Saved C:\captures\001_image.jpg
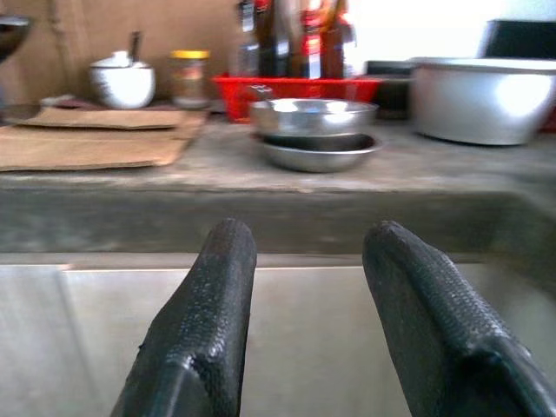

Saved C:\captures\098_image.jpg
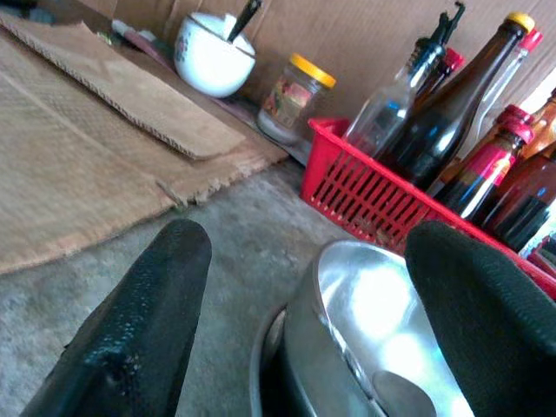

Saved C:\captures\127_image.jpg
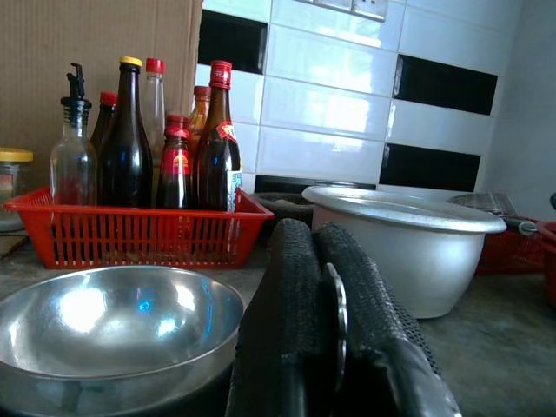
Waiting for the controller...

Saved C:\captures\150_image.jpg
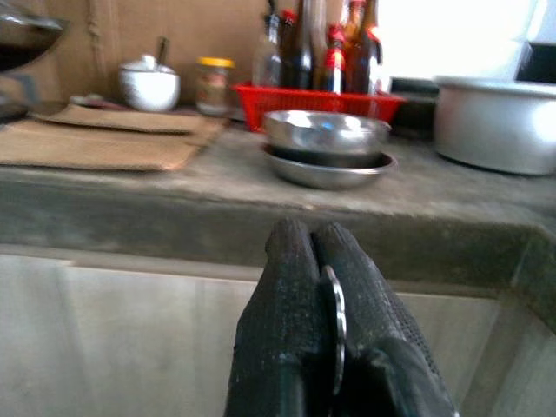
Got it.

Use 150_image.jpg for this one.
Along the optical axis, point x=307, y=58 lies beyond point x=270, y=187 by 27.0 cm.
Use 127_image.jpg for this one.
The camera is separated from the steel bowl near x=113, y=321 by 24.7 cm.
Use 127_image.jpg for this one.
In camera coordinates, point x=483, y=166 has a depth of 87.5 cm.
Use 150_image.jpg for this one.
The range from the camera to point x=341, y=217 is 34.0 cm.
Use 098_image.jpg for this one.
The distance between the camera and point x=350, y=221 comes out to 37.8 cm.
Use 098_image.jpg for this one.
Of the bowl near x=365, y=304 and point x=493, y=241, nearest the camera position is the bowl near x=365, y=304.
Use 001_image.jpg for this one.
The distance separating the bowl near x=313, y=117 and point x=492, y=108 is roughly 30.7 cm.
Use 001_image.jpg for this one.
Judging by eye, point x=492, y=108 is 51.0 cm from the camera.
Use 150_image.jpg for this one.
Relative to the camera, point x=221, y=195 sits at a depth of 34.5 cm.
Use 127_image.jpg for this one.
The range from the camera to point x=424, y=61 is 79.4 cm.
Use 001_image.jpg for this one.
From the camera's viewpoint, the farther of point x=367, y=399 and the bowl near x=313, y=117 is point x=367, y=399.
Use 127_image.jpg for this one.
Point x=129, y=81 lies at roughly 44.4 cm from the camera.
